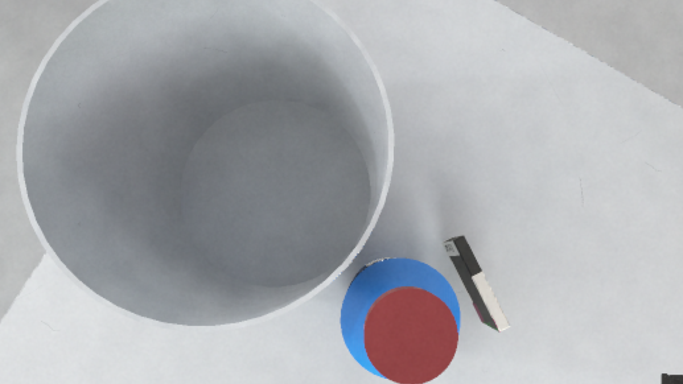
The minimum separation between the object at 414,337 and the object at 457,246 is 2 cm.
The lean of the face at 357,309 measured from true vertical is 21 degrees.
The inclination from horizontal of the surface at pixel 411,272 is 69 degrees.
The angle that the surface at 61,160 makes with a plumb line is 0 degrees.
